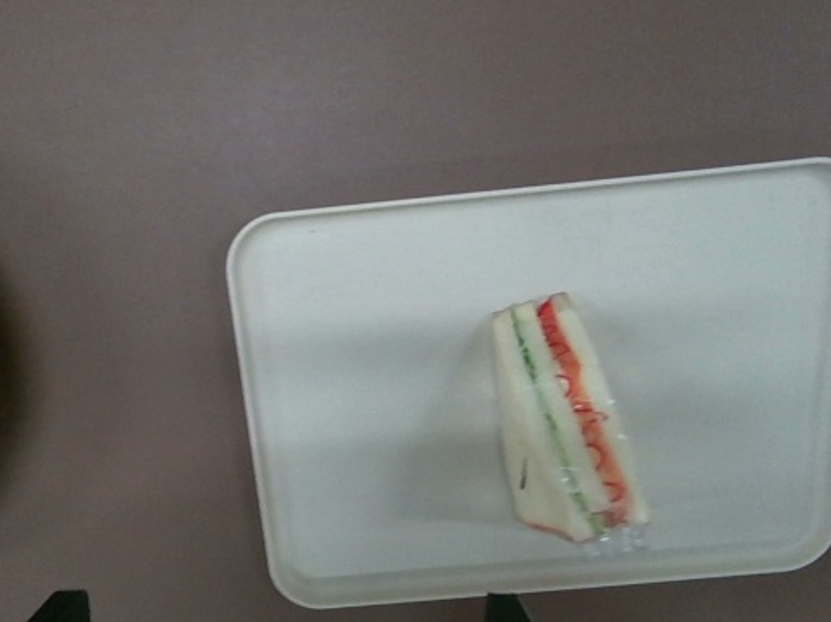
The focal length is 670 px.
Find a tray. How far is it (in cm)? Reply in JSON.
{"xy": [304, 550], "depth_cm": 46.1}
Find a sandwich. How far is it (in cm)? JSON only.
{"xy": [566, 416], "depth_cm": 36.5}
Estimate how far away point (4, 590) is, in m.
0.475
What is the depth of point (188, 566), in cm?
46.7
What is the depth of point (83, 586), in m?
0.473
